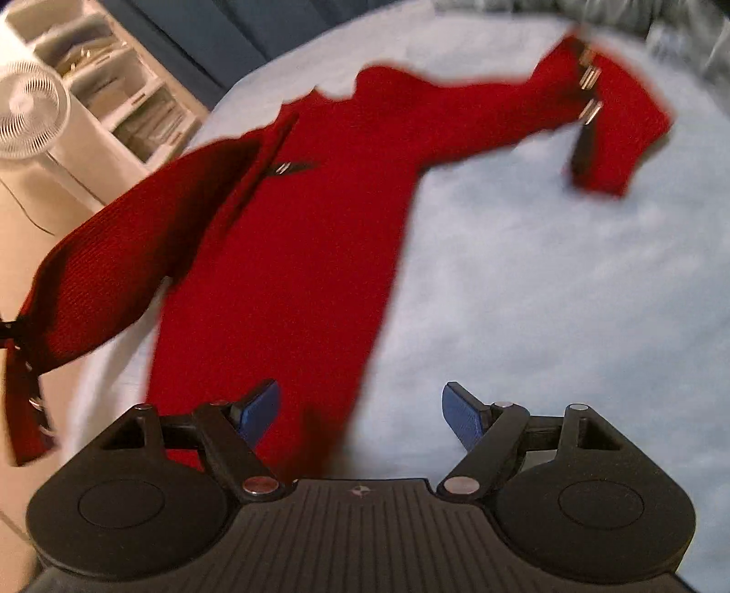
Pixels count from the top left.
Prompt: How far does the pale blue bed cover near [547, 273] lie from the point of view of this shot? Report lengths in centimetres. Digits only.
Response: 20.7

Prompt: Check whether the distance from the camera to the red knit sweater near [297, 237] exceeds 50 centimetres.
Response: nope

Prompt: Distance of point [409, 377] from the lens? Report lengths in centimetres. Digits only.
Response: 22.3

